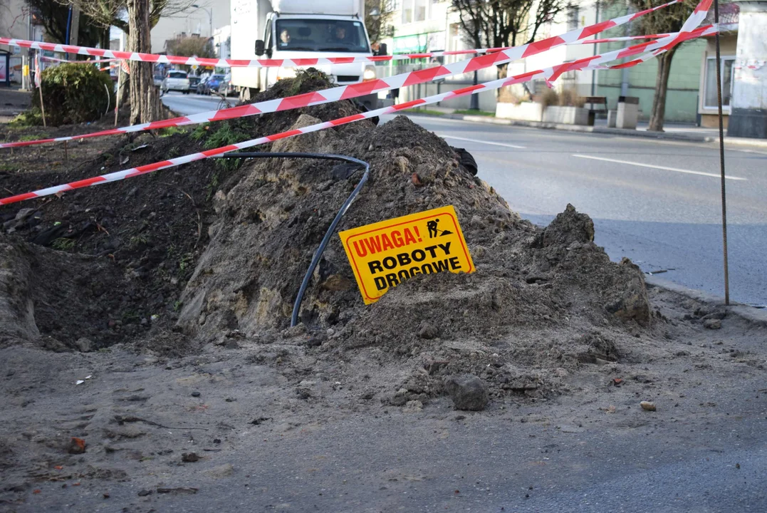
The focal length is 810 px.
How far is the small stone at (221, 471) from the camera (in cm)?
295.3
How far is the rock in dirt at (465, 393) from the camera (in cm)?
350.2
